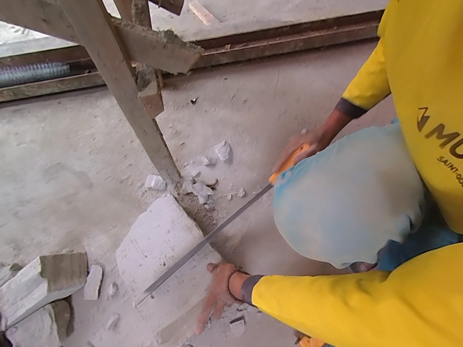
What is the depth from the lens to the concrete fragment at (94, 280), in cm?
55.4
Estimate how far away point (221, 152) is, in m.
0.731
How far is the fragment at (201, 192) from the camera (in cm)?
65.0
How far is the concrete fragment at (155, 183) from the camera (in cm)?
68.9
